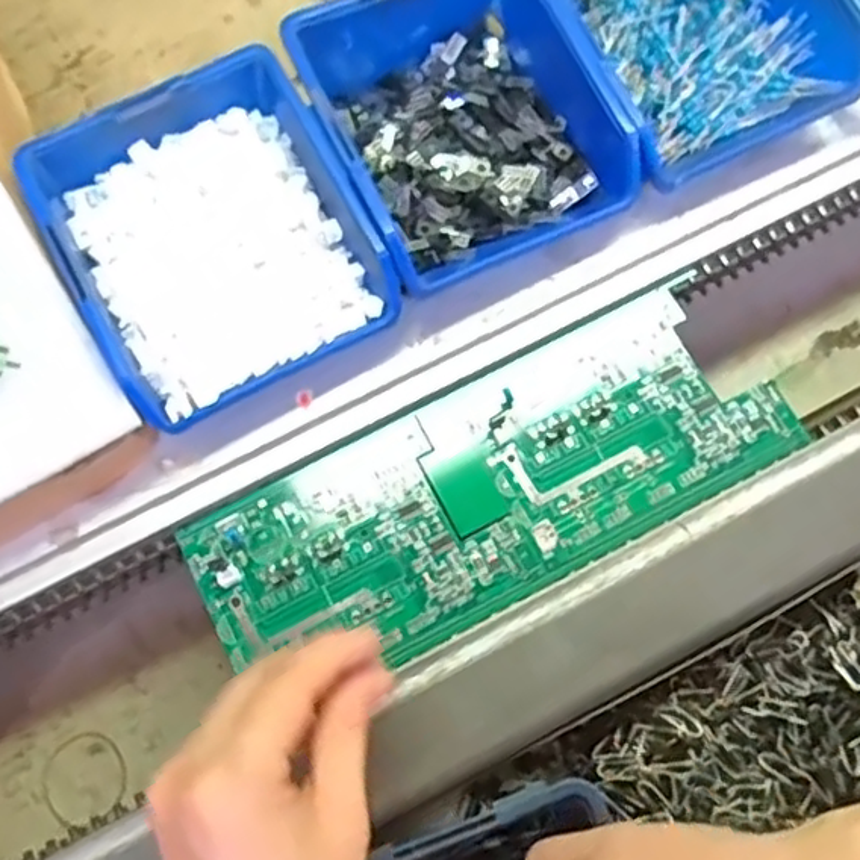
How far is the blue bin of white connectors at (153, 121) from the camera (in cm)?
36.6
